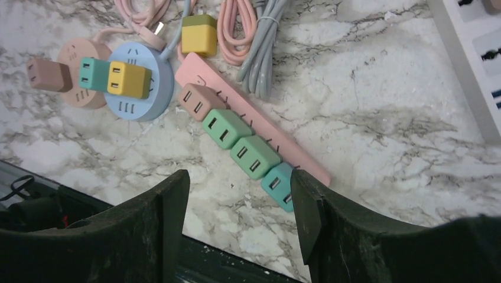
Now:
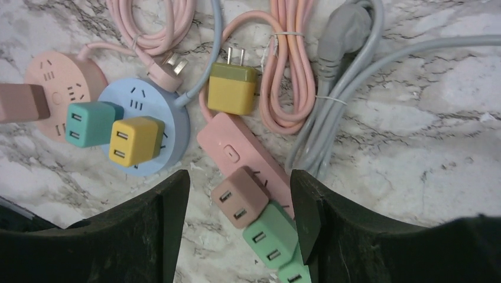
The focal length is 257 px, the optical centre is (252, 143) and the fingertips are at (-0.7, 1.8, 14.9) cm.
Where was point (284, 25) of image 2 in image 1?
out of view
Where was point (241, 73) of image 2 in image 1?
[202, 18]
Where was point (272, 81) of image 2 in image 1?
[223, 19]
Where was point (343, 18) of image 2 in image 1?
out of view
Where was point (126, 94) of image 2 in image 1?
[125, 55]
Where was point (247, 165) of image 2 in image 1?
[211, 87]
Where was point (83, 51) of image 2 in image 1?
[97, 35]
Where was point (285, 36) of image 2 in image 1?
out of view
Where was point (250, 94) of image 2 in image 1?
[212, 37]
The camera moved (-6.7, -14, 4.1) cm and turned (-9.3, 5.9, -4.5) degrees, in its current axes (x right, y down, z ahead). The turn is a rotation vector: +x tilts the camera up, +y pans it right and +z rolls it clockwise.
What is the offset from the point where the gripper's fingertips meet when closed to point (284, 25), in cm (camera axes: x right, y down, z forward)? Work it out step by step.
In image 1: out of view, so can't triangulate
Estimated depth: about 22.6 cm
Right of the camera = (x - centre x) * depth / focal length = (284 - 252) * 22.6 / 257 = 2.8 cm
Down from the camera = (y - centre y) * depth / focal length = (25 - 143) * 22.6 / 257 = -10.4 cm
Offset = (right, down, depth) - fingertips = (2.8, -10.4, 22.6) - (-0.7, 1.8, 14.9) = (3.5, -12.2, 7.7) cm
If I closed now, would that point be between the fingertips? no
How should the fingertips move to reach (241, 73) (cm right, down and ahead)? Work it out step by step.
In image 1: (202, 18)
Lens distortion: small
Corrected for the turn = (202, 18) rotated by (9.3, -5.9, 4.5) degrees = (180, -48)
Parallax in y = -48 - 73 = -121 px
Pixels from centre = -48 - 143 = -191 px
Depth = (focal length * move down - pixels from centre * move ahead) / parallax = (257 * (-14) - (-191) * 4.1) / (-121) = (-3598 - (-783.1)) / (-121) = -2814.9 / (-121) = 23.3 cm
Right of the camera = (x - centre x) * depth / focal length = (241 - 252) * 23.3 / 257 = -1.0 cm
Down from the camera = (y - centre y) * depth / focal length = (73 - 143) * 23.3 / 257 = -6.3 cm
Offset = (right, down, depth) - fingertips = (-1.0, -6.3, 23.3) - (-0.7, 1.8, 14.9) = (-0.3, -8.1, 8.4) cm
If I closed now, would that point be between the fingertips? no
